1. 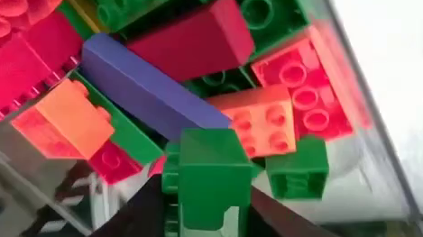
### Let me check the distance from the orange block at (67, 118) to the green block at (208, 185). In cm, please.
7.6 cm.

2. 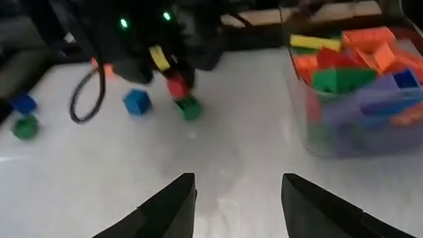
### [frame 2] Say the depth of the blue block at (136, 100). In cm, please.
46.0 cm.

